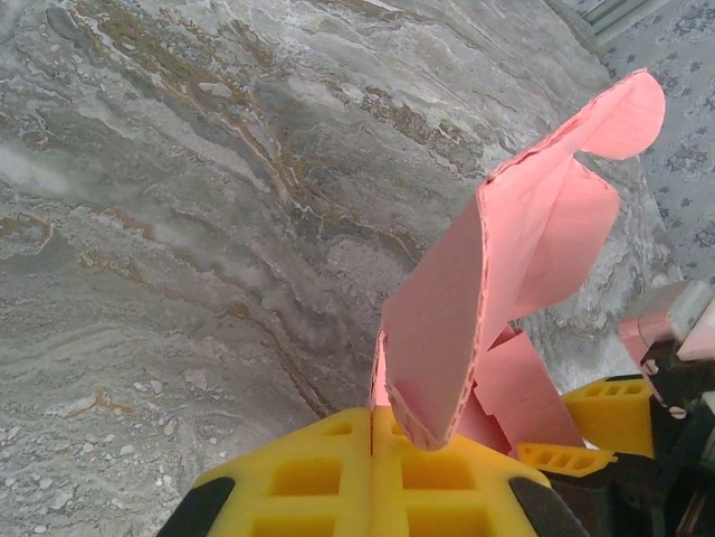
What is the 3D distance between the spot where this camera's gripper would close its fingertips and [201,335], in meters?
0.12

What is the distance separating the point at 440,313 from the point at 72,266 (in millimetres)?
154

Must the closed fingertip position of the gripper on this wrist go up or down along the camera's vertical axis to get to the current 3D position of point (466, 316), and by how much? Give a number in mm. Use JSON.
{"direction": "up", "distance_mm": 28}

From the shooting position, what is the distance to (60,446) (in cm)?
14.8

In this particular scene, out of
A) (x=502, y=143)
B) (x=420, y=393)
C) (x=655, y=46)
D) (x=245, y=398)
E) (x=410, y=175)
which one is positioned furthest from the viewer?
(x=655, y=46)

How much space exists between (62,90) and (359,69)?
0.581ft

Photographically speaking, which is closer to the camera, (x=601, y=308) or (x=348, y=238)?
(x=348, y=238)

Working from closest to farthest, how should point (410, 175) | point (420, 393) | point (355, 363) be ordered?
1. point (420, 393)
2. point (355, 363)
3. point (410, 175)

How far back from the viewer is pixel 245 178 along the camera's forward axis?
0.720 feet

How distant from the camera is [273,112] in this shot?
0.24 meters

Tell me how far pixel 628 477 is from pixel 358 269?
159mm

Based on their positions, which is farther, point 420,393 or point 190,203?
point 190,203

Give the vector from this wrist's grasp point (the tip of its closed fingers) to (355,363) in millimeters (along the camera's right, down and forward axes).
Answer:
(-5, 14, 136)

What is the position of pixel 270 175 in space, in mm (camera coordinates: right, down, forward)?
(-48, -49, 229)

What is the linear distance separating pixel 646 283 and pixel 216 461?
49.1cm

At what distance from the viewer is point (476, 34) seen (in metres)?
0.41

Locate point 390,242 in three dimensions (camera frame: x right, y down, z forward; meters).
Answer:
(0.017, -0.016, 0.267)

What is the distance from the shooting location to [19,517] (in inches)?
5.44

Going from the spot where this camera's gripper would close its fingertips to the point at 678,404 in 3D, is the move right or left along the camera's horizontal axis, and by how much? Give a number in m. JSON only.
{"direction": "right", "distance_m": 0.124}

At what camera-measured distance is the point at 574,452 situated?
212mm

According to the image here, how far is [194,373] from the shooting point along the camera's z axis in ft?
0.59

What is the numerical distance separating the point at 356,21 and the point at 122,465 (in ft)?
0.97

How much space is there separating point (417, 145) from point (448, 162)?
0.104 feet

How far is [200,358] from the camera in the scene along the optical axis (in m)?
0.18

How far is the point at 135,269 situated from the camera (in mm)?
178

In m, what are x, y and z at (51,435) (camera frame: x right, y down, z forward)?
(-0.106, 0.057, 0.148)

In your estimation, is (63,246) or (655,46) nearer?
(63,246)
